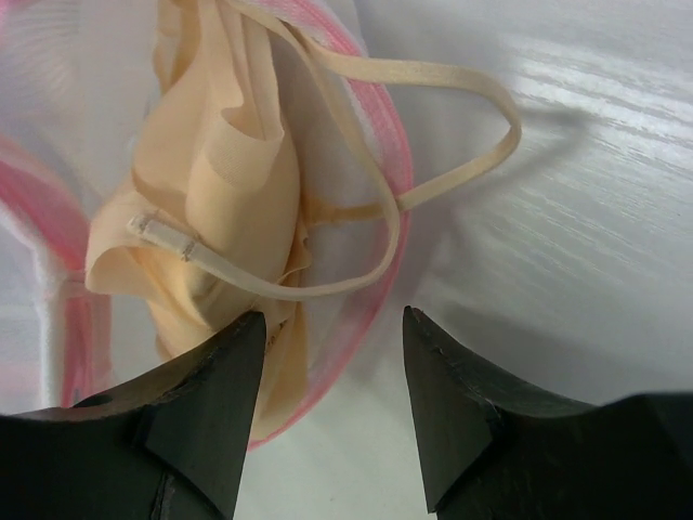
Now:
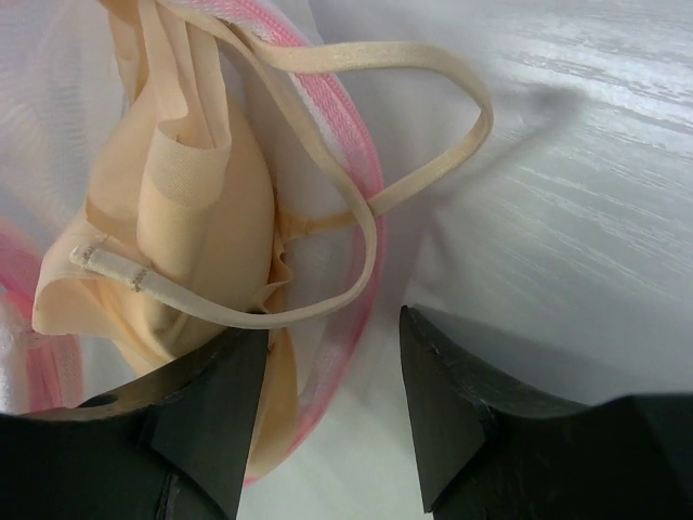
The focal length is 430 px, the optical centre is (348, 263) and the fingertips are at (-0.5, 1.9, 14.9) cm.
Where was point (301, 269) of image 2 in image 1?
[323, 258]
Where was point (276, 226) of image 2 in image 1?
[301, 212]
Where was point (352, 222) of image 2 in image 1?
[378, 215]
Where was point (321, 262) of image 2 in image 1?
[342, 253]
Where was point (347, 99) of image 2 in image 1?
[392, 106]
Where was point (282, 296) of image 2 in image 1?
[299, 279]
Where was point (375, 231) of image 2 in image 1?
[399, 224]
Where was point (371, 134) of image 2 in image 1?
[408, 139]
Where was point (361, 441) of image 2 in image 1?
[363, 417]
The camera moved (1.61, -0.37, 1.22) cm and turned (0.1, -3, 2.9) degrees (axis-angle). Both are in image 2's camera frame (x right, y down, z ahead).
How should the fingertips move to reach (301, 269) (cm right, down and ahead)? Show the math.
Match in image 1: (323, 258)
Lens distortion: small
Corrected for the turn = (323, 258) rotated by (-0.1, 3, -2.9) degrees = (345, 259)
Parallax in x = 345 - 301 = 44 px
Pixels from centre = 345 - 348 = -3 px
Depth = (focal length × move right - pixels from centre × move ahead) / parallax = (430 × 1.61 - (-3) × 1.22) / 44 = (692.3 - (-3.66)) / 44 = 695.96 / 44 = 15.8 cm
Right of the camera = (x - centre x) × depth / focal length = (301 - 348) × 15.8 / 430 = -1.7 cm
Down from the camera = (y - centre y) × depth / focal length = (269 - 263) × 15.8 / 430 = 0.2 cm
Offset = (right, down, depth) - fingertips = (-1.7, 0.2, 15.8) - (-0.5, 1.9, 14.9) = (-1.2, -1.7, 0.9) cm
Would the fingertips close on that exact spot? no
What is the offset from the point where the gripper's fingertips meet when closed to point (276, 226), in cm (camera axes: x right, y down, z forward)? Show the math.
Match in image 1: (301, 212)
Lens distortion: small
Corrected for the turn = (301, 212) rotated by (-0.1, 3, -2.9) degrees = (321, 215)
Parallax in x = 321 - 276 = 45 px
Pixels from centre = 321 - 348 = -27 px
Depth = (focal length × move right - pixels from centre × move ahead) / parallax = (430 × 1.61 - (-27) × 1.22) / 45 = (692.3 - (-32.94)) / 45 = 725.24 / 45 = 16.1 cm
Right of the camera = (x - centre x) × depth / focal length = (276 - 348) × 16.1 / 430 = -2.7 cm
Down from the camera = (y - centre y) × depth / focal length = (226 - 263) × 16.1 / 430 = -1.4 cm
Offset = (right, down, depth) - fingertips = (-2.7, -1.4, 16.1) - (-0.5, 1.9, 14.9) = (-2.2, -3.3, 1.2) cm
Would the fingertips close on that exact spot? no
